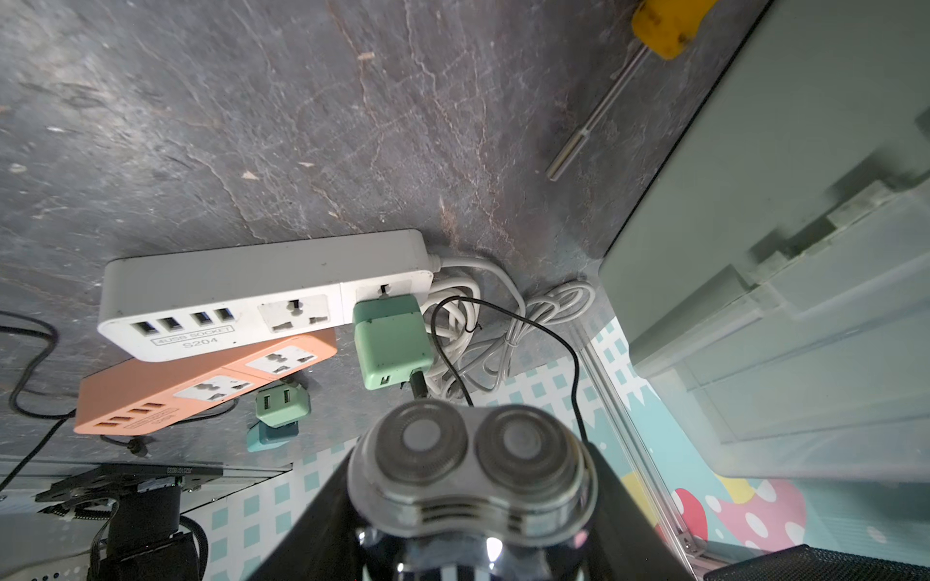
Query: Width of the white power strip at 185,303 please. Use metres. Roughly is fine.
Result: 0.05 metres.
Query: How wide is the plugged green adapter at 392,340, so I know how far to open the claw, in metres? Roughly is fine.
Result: 0.04 metres.
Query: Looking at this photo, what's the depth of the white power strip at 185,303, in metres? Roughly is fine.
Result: 0.15 metres.
